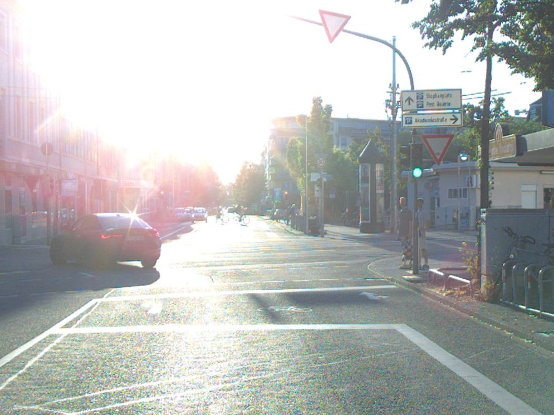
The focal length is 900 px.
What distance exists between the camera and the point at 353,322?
12.8 m

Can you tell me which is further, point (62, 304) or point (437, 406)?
point (62, 304)

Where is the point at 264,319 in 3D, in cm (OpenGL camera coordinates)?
(-18, -154, -1308)

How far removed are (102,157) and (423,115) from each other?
185ft

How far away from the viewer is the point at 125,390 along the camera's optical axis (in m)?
7.95

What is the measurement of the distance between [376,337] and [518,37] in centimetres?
713

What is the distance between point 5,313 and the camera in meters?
14.9

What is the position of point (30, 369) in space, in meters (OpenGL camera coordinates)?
(-2.43, -1.54, -9.31)

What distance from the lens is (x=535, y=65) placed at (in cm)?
1693

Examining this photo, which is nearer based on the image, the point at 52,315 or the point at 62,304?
the point at 52,315

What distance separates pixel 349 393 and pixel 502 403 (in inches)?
53.7

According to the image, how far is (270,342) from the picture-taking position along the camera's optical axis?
35.3 ft

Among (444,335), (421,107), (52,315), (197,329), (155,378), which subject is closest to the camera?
(155,378)

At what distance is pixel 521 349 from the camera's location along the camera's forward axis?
1020 centimetres

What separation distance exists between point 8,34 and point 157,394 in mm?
39986

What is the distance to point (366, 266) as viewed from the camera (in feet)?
83.0

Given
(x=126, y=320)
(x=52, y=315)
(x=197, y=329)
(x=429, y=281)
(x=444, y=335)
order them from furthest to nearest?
(x=429, y=281), (x=52, y=315), (x=126, y=320), (x=197, y=329), (x=444, y=335)

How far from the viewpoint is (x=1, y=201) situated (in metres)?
42.9

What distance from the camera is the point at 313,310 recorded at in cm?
1426

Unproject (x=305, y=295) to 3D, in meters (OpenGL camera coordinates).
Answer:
(0.53, -1.56, -16.71)

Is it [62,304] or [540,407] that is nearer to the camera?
[540,407]

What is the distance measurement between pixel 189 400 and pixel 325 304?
7868 millimetres

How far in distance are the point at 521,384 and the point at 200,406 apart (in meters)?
2.94
